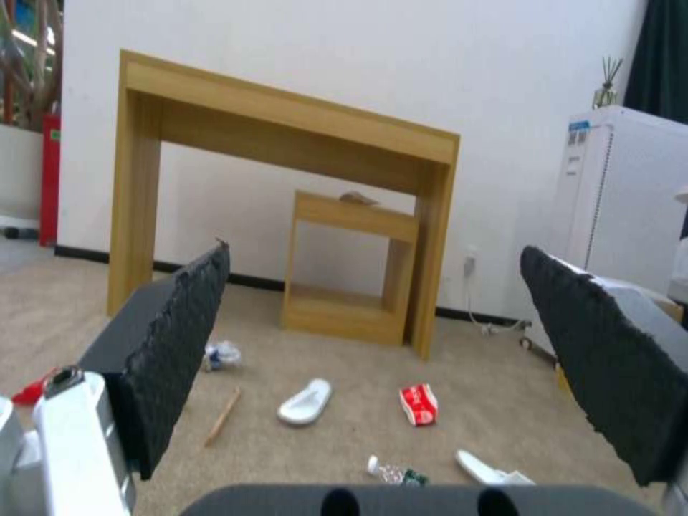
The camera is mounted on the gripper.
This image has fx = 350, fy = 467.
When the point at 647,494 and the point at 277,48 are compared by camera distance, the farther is the point at 277,48.
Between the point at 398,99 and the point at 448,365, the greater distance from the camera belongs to the point at 398,99.
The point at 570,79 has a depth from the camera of 2.2 m.
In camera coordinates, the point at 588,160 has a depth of 1.7 m.
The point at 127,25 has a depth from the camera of 1.8 m.
